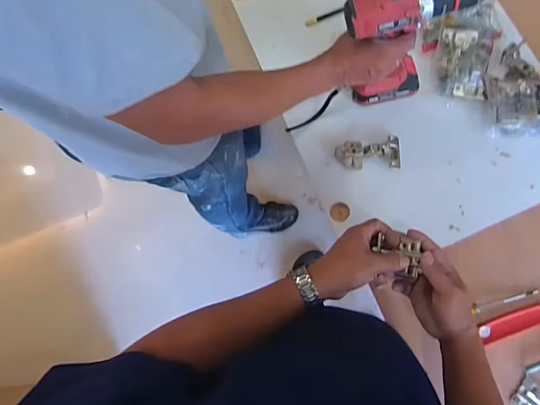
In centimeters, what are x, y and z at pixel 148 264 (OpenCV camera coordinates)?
(-47.6, 25.0, 170.0)

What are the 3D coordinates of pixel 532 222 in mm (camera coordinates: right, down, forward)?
(439, 33, 590)

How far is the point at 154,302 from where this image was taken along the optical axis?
1.674 m

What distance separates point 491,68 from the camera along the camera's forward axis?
0.648 m

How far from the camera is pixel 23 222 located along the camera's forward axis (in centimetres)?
211.1

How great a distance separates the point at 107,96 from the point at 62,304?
6.462 feet

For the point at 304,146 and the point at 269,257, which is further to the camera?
the point at 269,257

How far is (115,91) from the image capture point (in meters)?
0.361

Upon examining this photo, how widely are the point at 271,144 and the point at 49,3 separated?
1.224 m

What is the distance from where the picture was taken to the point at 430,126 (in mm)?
653

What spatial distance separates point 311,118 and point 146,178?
0.989 ft

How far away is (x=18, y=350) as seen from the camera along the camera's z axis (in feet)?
6.735

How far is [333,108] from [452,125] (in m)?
0.211

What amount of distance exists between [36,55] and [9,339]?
83.95 inches

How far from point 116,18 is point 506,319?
2.048ft

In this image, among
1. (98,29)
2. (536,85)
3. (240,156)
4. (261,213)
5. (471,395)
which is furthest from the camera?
(261,213)

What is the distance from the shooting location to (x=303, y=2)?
774 millimetres

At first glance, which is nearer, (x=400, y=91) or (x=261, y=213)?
(x=400, y=91)

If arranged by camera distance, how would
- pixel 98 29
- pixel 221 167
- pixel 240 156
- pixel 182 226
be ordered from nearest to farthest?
pixel 98 29, pixel 221 167, pixel 240 156, pixel 182 226

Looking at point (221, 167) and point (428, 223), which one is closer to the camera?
point (428, 223)

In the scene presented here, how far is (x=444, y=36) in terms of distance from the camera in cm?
65.7

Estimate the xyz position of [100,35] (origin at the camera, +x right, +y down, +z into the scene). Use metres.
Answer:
(-0.123, -0.125, 0.318)

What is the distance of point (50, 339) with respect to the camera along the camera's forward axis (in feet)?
6.976
